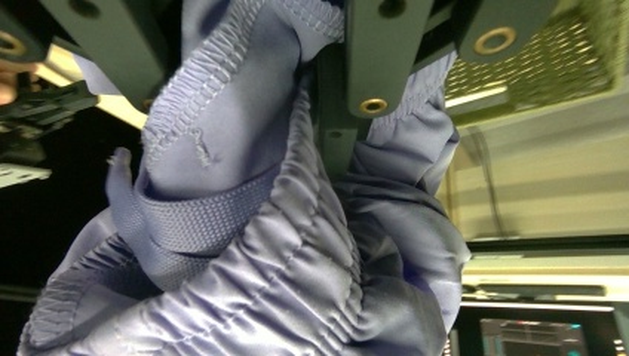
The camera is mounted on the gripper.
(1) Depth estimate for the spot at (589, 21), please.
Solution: The spot at (589, 21) sits about 13.0 inches away.
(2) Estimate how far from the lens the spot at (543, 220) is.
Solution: It's 45.6 inches away.
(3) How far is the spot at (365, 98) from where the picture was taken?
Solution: Looks like 2.8 inches.
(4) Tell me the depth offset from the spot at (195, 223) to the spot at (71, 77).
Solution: 20.3 inches behind.
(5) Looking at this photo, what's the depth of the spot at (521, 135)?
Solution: About 51.4 inches from the camera.
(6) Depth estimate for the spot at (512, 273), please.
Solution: I'd estimate 48.2 inches.
